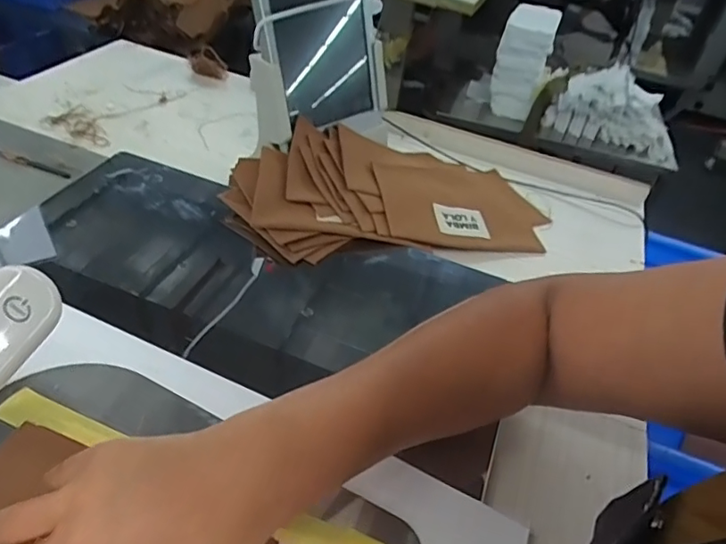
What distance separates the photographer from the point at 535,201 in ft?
2.153

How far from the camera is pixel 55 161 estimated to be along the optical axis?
58.8cm

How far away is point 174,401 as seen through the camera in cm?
37.9

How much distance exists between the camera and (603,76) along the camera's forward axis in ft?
5.116

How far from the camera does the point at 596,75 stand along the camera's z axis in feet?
5.072

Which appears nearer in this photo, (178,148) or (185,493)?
(185,493)

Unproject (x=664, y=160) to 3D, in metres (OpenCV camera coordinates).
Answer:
(0.848, -0.313, 1.534)

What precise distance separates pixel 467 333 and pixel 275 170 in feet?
0.972

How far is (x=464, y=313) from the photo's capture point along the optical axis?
13.37 inches

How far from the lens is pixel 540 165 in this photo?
0.693 meters

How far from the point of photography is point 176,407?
375 millimetres

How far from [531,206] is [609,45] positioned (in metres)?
1.591

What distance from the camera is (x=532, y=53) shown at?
1.537 meters

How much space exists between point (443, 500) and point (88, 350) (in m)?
0.275

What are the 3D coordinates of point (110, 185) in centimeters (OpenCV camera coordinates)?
(-25.3, -8.7, 54.5)

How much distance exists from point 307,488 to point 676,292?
23.0cm

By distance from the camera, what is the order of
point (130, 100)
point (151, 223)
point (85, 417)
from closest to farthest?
point (85, 417) → point (151, 223) → point (130, 100)

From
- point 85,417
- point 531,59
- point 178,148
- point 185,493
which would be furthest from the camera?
point 531,59

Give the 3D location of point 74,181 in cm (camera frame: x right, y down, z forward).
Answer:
(-30.1, -9.4, 56.8)

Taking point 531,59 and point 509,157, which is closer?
point 509,157

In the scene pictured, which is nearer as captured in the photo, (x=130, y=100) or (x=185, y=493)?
(x=185, y=493)

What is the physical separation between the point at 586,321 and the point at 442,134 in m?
0.439

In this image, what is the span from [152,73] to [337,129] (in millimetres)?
345
